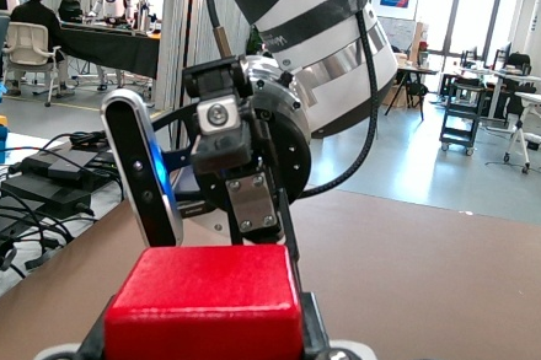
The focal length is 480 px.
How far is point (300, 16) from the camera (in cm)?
37.7
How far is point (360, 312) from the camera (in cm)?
75.7
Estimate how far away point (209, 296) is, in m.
0.134
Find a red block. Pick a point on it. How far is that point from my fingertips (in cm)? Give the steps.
Where the fingertips would meet: pixel (213, 318), depth ≈ 16.4 cm
Red block: pixel (203, 322), depth ≈ 12.6 cm
Forward = object depth − fingertip depth = 12.6 − 16.4 = -3.8 cm
Right of the fingertips ≈ 0.0 cm
Down from the fingertips ≈ -1.3 cm
Total distance = √(forward² + right² + down²) = √((-3.8)² + 0.0² + (-1.3)²) = 4.0 cm
